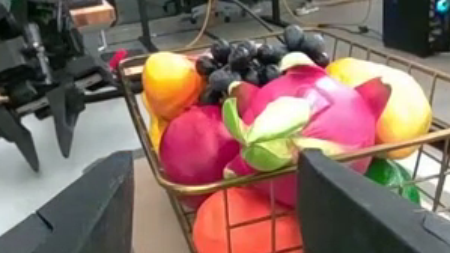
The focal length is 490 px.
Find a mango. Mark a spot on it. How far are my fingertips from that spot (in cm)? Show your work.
Where the fingertips would meet: at (227, 175), depth ≈ 10.9 cm
Mango: at (173, 83), depth ≈ 39.8 cm
Forward = object depth - fingertip depth = 39.8 - 10.9 = 28.9 cm
Right of the fingertips ≈ -1.5 cm
Down from the fingertips ≈ -2.5 cm
Total distance = √(forward² + right² + down²) = √(28.9² + (-1.5)² + (-2.5)²) = 29.0 cm
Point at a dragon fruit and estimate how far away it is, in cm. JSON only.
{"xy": [304, 112], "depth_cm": 27.3}
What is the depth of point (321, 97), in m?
0.286
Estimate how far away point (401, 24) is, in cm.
341.5
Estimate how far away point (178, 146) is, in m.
0.358
